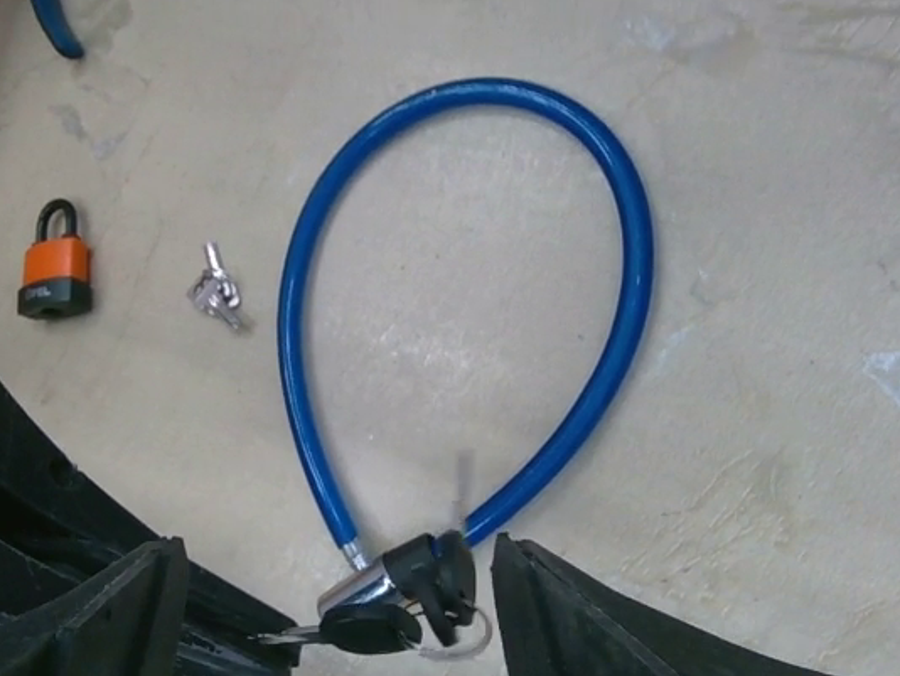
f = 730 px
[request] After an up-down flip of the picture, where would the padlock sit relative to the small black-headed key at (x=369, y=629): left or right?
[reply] left
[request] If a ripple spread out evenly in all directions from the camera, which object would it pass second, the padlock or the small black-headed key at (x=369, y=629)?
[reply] the padlock
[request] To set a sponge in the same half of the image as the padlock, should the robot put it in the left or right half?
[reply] left
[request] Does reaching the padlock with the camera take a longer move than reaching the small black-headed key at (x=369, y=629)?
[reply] yes
